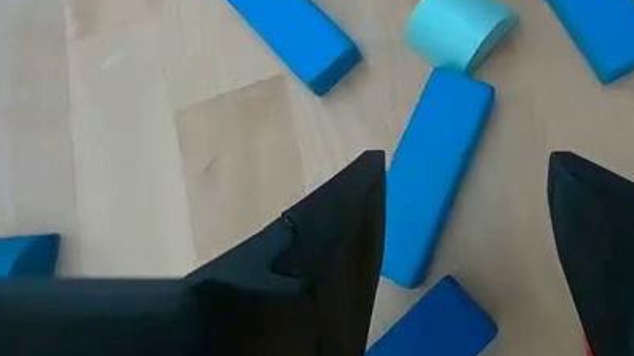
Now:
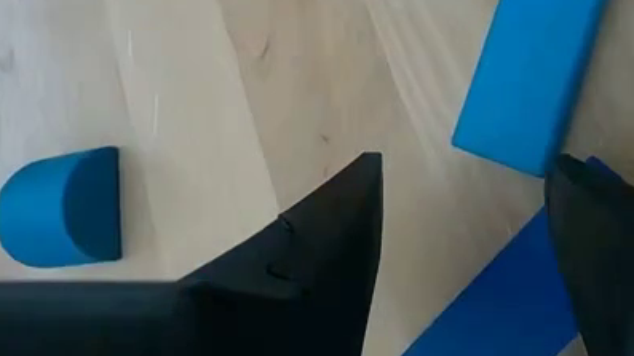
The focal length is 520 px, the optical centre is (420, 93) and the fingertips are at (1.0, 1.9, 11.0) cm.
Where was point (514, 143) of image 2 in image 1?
[392, 259]
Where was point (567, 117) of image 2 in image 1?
[432, 244]
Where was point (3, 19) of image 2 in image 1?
out of view
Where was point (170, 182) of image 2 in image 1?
[106, 264]
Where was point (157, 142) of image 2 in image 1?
[99, 234]
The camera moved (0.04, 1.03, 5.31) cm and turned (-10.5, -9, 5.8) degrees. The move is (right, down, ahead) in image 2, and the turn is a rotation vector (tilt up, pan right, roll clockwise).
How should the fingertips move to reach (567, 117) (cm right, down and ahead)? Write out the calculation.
Same point in image 1: (432, 244)
Lens distortion: small
Without the rotation = (432, 244) rotated by (10.5, 9, -5.8) degrees = (523, 141)
Disparity in x = 523 - 567 = -44 px
Pixels from centre = 523 - 420 = 103 px
Depth = (focal length * move right - pixels from centre * move ahead) / disparity = (520 * 0.04 - 103 * 5.31) / (-44) = (20.8 - 546.93) / (-44) = -526.13 / (-44) = 12.0 cm
Right of the camera = (x - centre x) * depth / focal length = (567 - 420) * 12.0 / 520 = 3.4 cm
Down from the camera = (y - centre y) * depth / focal length = (117 - 93) * 12.0 / 520 = 0.6 cm
From the fingertips = (right, down, depth) - fingertips = (3.4, 0.6, 12.0) - (1.0, 1.9, 11.0) = (2.4, -1.3, 1.0) cm
If I closed now, would that point be between the fingertips? maybe
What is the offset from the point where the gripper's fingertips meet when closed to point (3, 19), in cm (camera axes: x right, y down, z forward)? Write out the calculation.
Same point in image 1: out of view, so can't triangulate
Depth: about 20.4 cm
Right of the camera: about -16.6 cm
Down from the camera: about -2.9 cm
From the fingertips = (right, down, depth) - fingertips = (-16.6, -2.9, 20.4) - (1.0, 1.9, 11.0) = (-17.6, -4.8, 9.4) cm
If I closed now, would that point be between the fingertips? no
